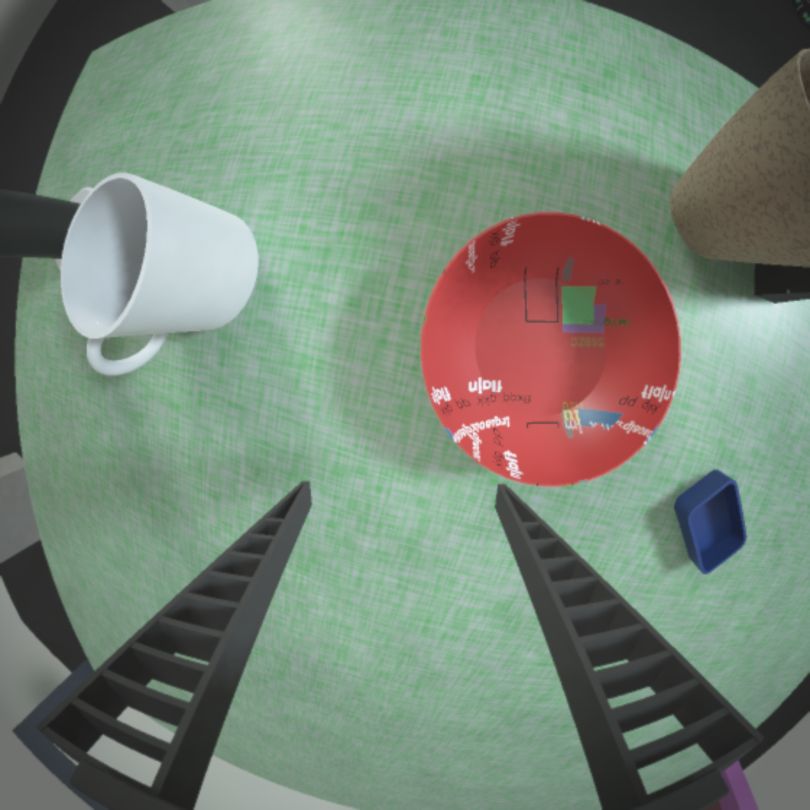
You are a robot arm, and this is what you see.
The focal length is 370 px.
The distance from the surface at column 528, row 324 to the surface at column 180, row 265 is 19.5 cm.
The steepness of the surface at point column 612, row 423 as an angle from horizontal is 54 degrees.
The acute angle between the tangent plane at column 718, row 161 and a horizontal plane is 82 degrees.
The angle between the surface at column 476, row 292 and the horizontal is 46 degrees.
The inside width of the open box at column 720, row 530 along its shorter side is 4.3 cm.
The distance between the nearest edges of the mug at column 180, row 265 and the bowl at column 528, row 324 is 12.3 cm.
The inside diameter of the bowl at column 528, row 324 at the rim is 13.6 cm.
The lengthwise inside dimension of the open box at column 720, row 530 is 6.8 cm.
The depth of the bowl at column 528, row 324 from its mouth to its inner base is 4.4 cm.
